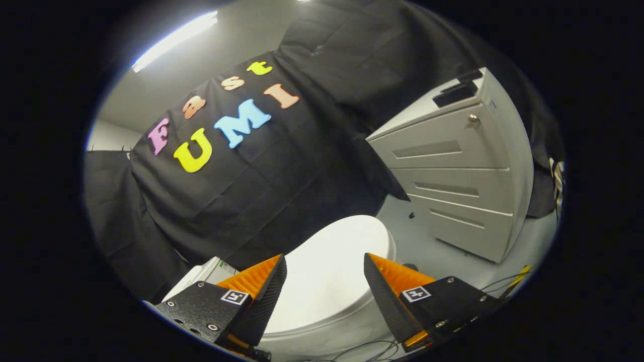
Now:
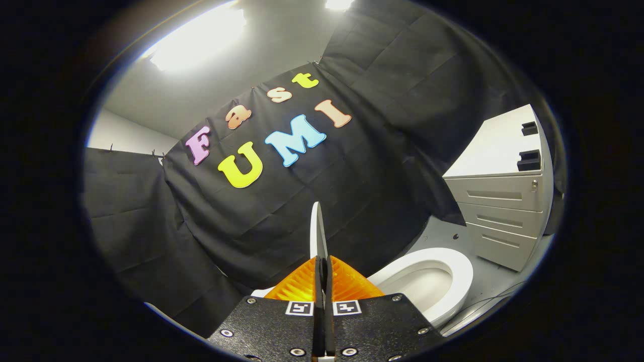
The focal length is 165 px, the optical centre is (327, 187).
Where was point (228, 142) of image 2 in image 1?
[183, 131]
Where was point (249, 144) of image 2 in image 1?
[201, 130]
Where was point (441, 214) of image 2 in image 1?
[397, 192]
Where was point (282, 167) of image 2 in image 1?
[228, 148]
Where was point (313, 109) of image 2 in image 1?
[262, 93]
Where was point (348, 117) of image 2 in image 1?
[295, 98]
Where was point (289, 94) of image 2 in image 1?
[241, 82]
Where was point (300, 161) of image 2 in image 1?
[245, 141]
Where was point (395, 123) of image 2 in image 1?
[341, 100]
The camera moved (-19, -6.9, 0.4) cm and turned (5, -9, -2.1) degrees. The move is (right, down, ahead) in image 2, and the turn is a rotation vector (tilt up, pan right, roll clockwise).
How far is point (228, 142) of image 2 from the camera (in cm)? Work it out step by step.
In image 1: (183, 131)
Lens distortion: too large to triangulate
Estimated depth: about 99.2 cm
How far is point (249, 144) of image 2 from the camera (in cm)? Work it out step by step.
In image 1: (201, 130)
Lens distortion: too large to triangulate
Estimated depth: about 100.7 cm
